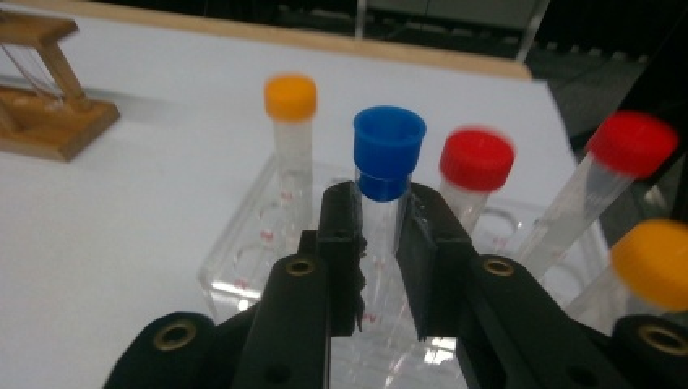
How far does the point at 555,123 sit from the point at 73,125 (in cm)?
43.2

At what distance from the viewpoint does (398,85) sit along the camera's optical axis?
384 mm

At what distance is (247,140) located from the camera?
1.004 feet

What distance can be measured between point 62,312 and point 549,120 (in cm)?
41.4

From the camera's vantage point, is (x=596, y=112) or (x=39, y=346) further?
(x=596, y=112)

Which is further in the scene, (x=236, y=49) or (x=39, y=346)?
(x=236, y=49)

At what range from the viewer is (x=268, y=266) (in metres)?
0.139

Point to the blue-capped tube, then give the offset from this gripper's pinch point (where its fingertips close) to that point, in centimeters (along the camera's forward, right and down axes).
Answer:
[388, 174], offset (-4.1, 0.0, -1.1)

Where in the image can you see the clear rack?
[244,268]

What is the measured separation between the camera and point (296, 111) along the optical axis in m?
0.135

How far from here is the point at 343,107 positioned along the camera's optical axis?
347 millimetres

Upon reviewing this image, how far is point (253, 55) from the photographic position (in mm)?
417

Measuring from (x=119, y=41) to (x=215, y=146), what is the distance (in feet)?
0.839

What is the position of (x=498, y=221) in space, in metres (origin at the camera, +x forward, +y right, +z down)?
(0.161, 0.071, 0.013)

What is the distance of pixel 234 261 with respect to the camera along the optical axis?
139 mm

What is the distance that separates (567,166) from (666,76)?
1106 mm

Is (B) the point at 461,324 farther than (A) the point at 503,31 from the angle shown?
No

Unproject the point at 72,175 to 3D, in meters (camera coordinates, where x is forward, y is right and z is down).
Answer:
(0.266, -0.206, -0.014)

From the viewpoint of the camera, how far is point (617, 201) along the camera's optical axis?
1.143m
